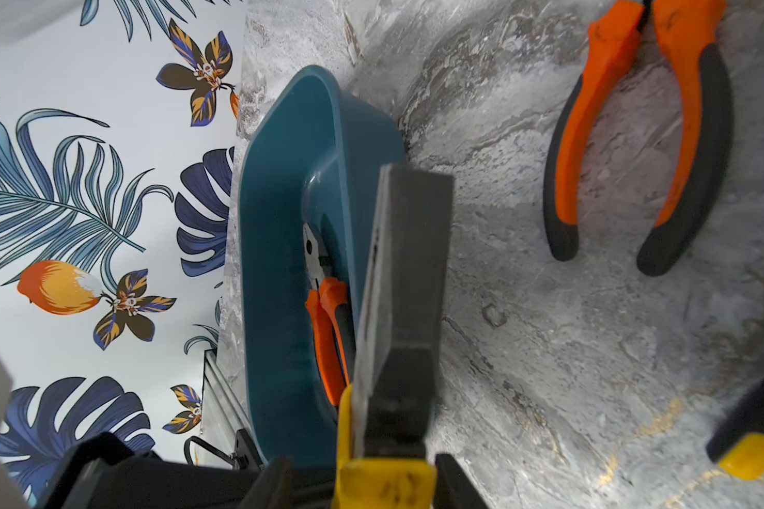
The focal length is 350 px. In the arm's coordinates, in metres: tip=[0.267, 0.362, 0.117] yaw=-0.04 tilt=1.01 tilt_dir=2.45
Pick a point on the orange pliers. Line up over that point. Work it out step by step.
Orange pliers: pixel (323, 328)
Spot straight below the gripper: (549, 407)
Error right in the image: about -0.179 m
Error up in the image: about 0.027 m
Image right, in the arm's axes = (cos(yaw), sin(yaw)) = (cos(-0.04), sin(-0.04)) = (0.999, -0.040)
Image up, in the arm's axes = (-sin(yaw), cos(yaw)) = (0.040, 0.999)
Move = error right * image right + error up * image up = -0.179 * (0.999, -0.040) + 0.027 * (0.040, 0.999) = (-0.178, 0.034) m
Goal = tip + move = (0.267, 0.362) + (-0.178, 0.034) = (0.089, 0.396) m
Distance to move = sqrt((-0.178)^2 + 0.034^2) = 0.181 m
Lined up before the move (within 0.02 m)? 0.181 >= 0.02, so no
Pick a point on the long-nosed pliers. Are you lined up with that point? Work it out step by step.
Long-nosed pliers: pixel (692, 124)
Spot straight below the gripper: (549, 407)
Error right in the image: about 0.058 m
Error up in the image: about 0.099 m
Image right, in the arm's axes = (cos(yaw), sin(yaw)) = (cos(-0.04), sin(-0.04)) = (0.999, -0.040)
Image up, in the arm's axes = (-sin(yaw), cos(yaw)) = (0.040, 0.999)
Move = error right * image right + error up * image up = 0.058 * (0.999, -0.040) + 0.099 * (0.040, 0.999) = (0.062, 0.097) m
Goal = tip + move = (0.267, 0.362) + (0.062, 0.097) = (0.329, 0.459) m
Distance to move = sqrt(0.062^2 + 0.097^2) = 0.115 m
Lined up (within 0.02 m)? 0.115 >= 0.02, so no
